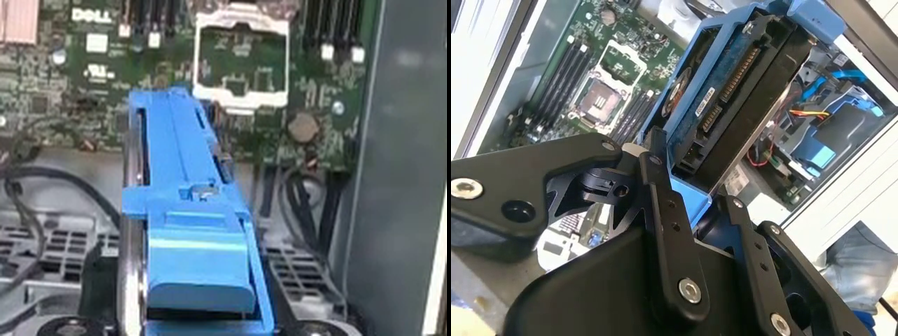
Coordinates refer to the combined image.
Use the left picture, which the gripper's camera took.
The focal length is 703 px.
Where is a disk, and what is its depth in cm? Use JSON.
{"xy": [193, 331], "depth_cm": 11.2}
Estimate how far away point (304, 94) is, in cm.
48.9
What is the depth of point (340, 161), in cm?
49.6
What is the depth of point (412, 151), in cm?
39.9
